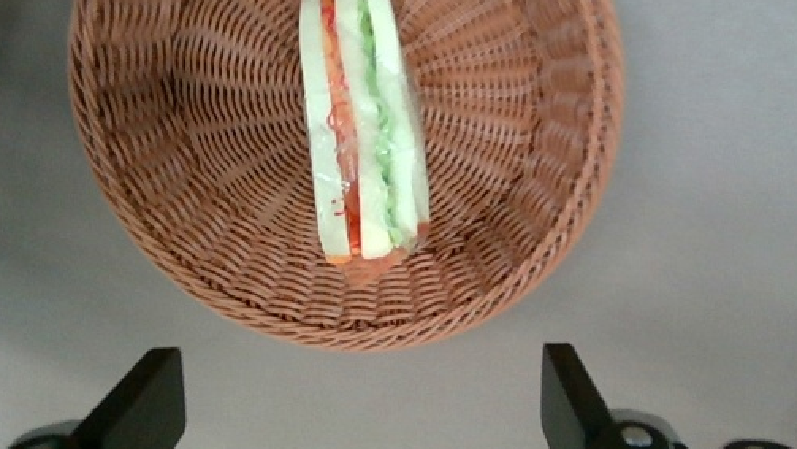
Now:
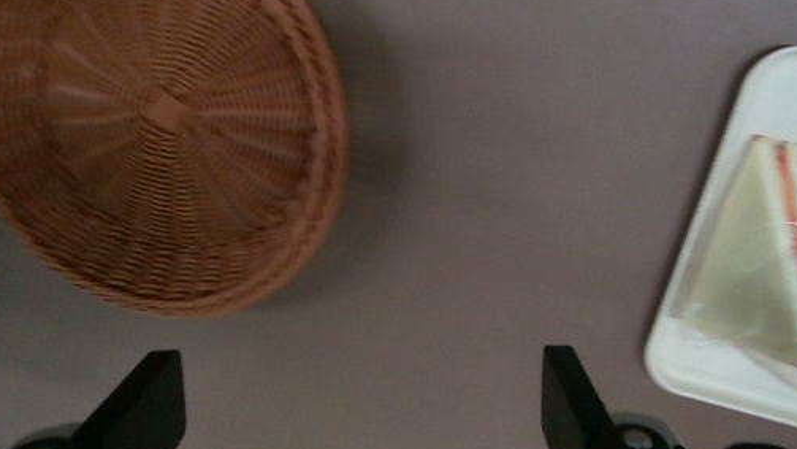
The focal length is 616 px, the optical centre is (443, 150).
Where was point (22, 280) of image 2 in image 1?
[74, 259]
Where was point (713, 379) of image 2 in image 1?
out of view
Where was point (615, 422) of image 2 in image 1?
on the gripper
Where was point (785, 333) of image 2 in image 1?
out of view
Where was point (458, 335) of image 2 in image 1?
[615, 395]
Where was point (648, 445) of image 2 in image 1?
on the gripper
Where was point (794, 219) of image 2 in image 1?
out of view
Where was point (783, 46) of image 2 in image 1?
out of view
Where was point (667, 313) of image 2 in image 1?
out of view
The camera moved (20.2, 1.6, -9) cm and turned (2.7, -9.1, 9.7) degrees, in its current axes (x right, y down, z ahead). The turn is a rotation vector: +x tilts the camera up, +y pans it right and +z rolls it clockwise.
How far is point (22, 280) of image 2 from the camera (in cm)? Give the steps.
Match in image 1: (74, 259)
Lens distortion: small
Without the rotation = (74, 259) rotated by (-2.7, 9.1, -9.7) degrees = (216, 329)
Disparity in x = 216 - 22 = 194 px
Pixels from centre = 216 - 443 = -227 px
Depth = (focal length · move right - pixels from centre · move ahead) / disparity = (616 · 20.2 - (-227) · (-9)) / 194 = (12443.2 - 2043) / 194 = 10400.2 / 194 = 53.6 cm
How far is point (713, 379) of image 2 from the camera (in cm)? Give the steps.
Match in image 1: out of view, so can't triangulate
Estimated depth ≈ 45.9 cm
